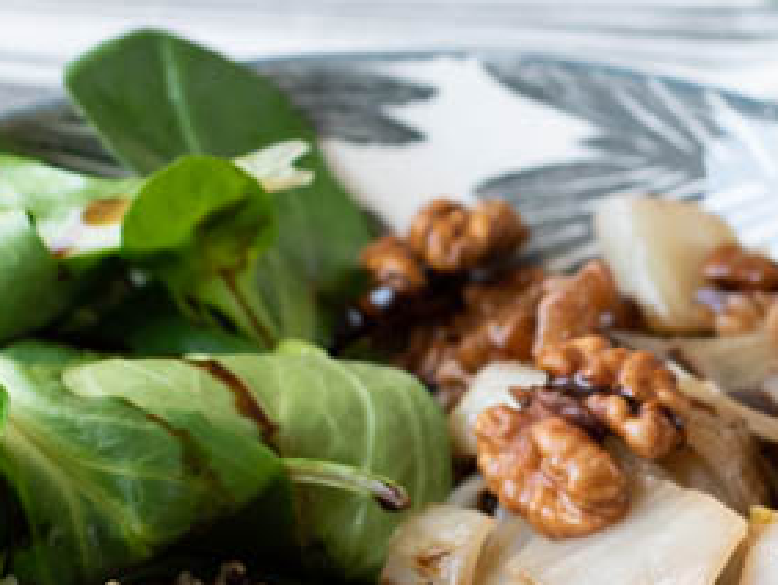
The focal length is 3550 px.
How broad is the green salad leaf at (307, 437) in millimeters?
About 29mm.
